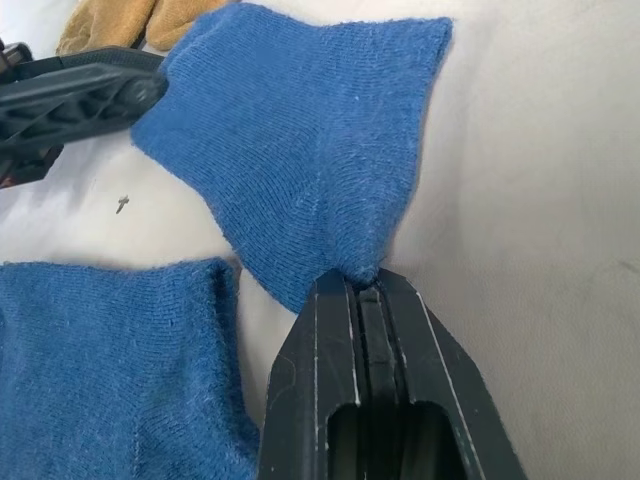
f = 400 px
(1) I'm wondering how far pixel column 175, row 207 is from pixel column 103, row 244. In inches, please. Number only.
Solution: 1.7
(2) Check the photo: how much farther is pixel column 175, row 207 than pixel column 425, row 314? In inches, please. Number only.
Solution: 2.8
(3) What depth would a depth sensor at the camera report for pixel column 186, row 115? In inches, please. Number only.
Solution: 5.8
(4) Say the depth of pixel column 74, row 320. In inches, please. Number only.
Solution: 5.3
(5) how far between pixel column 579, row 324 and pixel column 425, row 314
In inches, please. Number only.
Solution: 1.2
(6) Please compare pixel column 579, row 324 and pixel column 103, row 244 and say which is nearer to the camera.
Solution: pixel column 579, row 324
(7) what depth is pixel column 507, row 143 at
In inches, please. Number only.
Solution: 3.7
